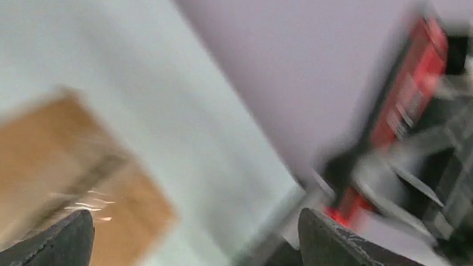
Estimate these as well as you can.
> How far do the arm's fingertips sit from the box at (43, 167) in cm?
14.3
